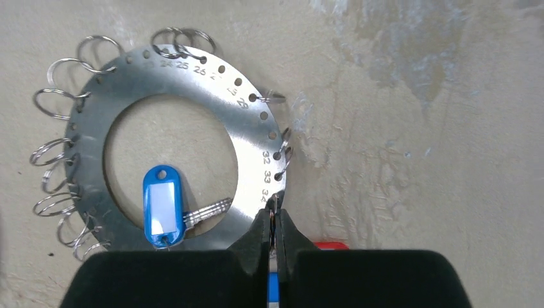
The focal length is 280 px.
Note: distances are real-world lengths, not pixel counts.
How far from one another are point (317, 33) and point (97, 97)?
135 millimetres

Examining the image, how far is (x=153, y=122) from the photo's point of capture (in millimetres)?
171

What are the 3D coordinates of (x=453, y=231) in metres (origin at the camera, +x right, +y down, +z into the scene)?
(0.118, 0.050, 0.185)

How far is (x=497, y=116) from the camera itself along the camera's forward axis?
172 mm

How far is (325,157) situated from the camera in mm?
175

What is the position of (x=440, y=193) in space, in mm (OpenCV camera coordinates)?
(106, 23, 180)

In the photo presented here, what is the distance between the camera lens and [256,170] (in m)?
0.16

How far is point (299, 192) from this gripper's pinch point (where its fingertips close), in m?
0.04

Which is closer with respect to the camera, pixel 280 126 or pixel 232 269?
pixel 232 269

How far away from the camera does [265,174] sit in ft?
0.53

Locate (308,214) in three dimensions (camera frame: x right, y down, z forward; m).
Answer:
(0.021, 0.037, 0.182)

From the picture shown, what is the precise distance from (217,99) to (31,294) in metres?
0.19

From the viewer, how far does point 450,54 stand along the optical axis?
165 millimetres

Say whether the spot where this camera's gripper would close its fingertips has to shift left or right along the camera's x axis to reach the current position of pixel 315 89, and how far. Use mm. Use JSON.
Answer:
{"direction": "right", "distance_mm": 25}

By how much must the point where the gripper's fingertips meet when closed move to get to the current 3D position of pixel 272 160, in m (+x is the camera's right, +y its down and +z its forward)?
(-0.001, -0.025, 0.012)

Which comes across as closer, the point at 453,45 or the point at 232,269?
the point at 232,269

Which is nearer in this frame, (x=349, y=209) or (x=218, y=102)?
(x=218, y=102)

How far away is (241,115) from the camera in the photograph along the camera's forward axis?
0.16m

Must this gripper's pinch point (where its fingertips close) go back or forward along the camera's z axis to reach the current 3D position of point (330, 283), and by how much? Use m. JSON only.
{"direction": "back", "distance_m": 0.116}

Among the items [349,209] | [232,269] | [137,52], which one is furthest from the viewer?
[349,209]

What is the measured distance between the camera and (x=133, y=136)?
17.2 centimetres

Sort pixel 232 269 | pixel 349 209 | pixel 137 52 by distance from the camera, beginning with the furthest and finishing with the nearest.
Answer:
pixel 349 209 → pixel 137 52 → pixel 232 269

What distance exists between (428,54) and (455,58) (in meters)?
0.02

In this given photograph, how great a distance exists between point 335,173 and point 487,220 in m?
0.11

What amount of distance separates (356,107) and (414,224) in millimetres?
88

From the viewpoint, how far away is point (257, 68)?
16.6 cm

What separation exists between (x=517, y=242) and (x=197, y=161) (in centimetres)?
22.1
